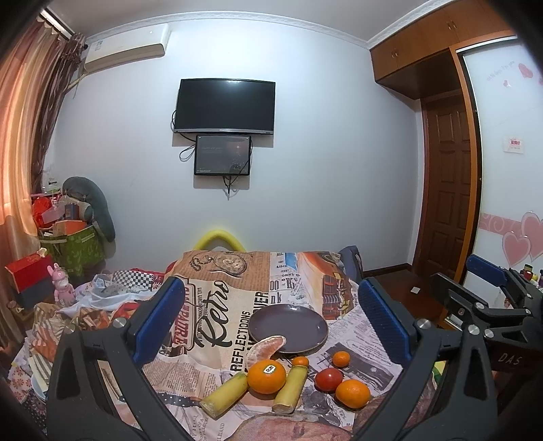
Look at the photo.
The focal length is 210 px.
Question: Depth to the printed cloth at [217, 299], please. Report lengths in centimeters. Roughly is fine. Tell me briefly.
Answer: The depth is 56cm.

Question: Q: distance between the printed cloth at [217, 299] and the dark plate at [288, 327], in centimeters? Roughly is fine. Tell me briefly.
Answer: My estimate is 22cm.

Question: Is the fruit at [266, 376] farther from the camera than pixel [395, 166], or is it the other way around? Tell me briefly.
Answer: Pixel [395, 166] sits farther back.

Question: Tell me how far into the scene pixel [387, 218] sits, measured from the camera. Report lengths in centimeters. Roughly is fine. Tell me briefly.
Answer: Its depth is about 189cm.

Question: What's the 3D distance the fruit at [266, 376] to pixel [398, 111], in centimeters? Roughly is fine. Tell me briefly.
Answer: Estimated: 243cm.

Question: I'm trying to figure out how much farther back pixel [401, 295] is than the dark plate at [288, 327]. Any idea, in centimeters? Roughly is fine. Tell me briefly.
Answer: Roughly 111cm.

